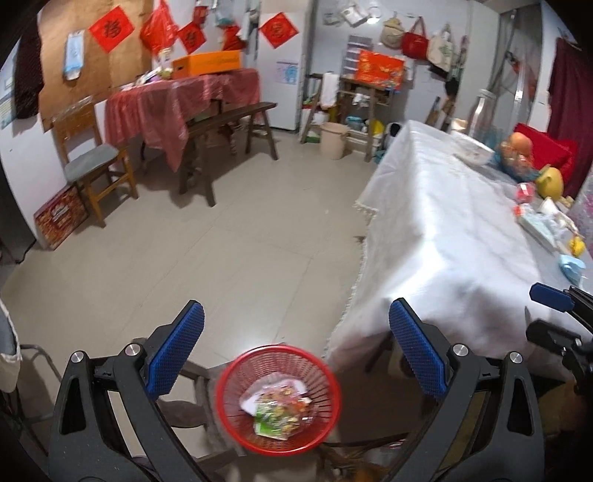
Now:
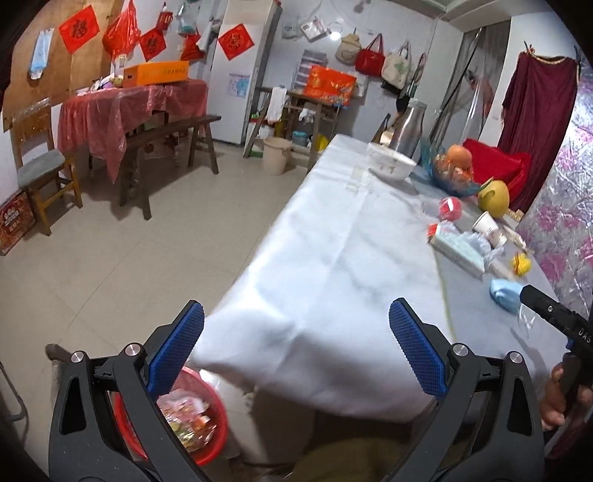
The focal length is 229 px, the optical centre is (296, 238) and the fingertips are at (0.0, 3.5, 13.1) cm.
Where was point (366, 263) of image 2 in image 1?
[489, 236]
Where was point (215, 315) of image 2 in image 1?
[411, 278]
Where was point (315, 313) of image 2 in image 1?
[479, 271]
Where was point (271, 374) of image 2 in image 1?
[455, 322]
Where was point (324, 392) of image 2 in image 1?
[481, 336]
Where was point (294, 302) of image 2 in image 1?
[466, 263]
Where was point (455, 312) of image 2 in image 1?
[544, 277]
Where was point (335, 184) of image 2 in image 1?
[441, 168]
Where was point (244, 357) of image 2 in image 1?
[442, 310]
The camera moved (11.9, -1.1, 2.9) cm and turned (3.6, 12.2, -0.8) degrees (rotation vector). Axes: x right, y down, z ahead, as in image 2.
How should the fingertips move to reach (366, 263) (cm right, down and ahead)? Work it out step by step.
In image 1: (489, 236)
Lens distortion: too large to triangulate
Depth: about 22.5 cm
Right of the camera: about 7.2 cm
Down from the camera: about 2.6 cm
From the fingertips = (right, down, depth) - fingertips = (7.2, 2.6, 22.5) - (0.0, 3.5, 13.1) = (7.2, -0.9, 9.4) cm
If I closed now, would that point be between the fingertips? no
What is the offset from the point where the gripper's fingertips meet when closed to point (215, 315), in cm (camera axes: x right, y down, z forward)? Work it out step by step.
In image 1: (411, 278)
Lens distortion: too large to triangulate
Depth: about 15.2 cm
Right of the camera: about -6.0 cm
Down from the camera: about 5.7 cm
From the fingertips = (right, down, depth) - fingertips = (-6.0, 5.7, 15.2) - (0.0, 3.5, 13.1) = (-6.0, 2.2, 2.1) cm
If I closed now, would that point be between the fingertips? no
